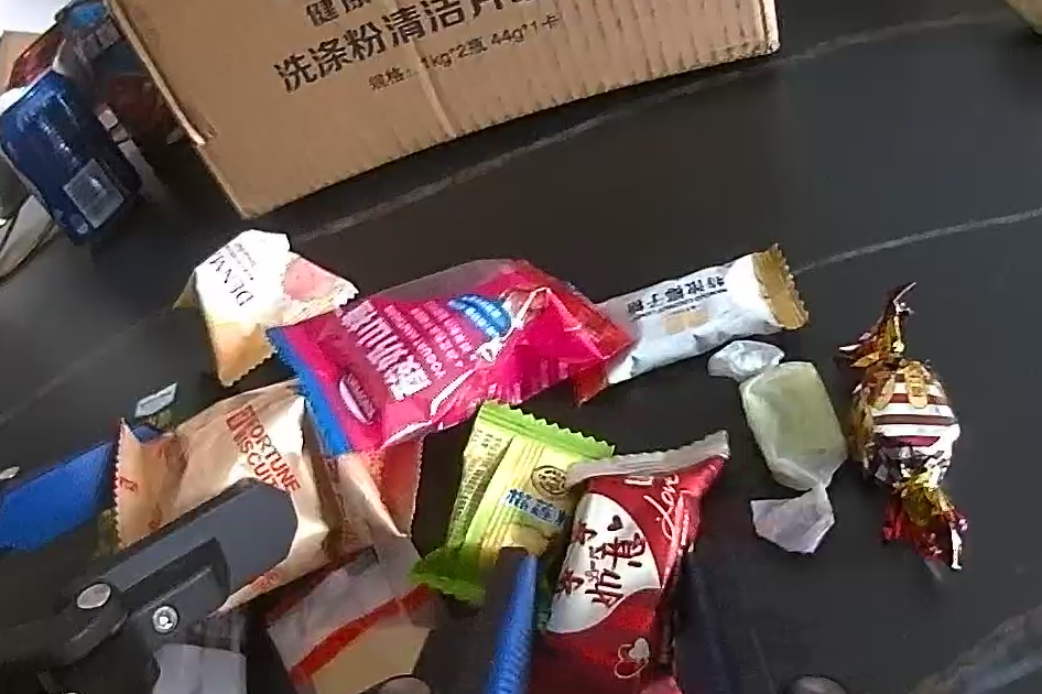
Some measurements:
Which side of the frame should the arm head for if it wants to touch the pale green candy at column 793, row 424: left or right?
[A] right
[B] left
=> [A]
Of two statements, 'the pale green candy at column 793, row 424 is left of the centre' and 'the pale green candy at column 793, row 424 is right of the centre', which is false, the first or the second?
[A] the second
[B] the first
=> [B]
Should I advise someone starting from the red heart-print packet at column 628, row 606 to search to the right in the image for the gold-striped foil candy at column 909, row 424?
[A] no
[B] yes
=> [B]
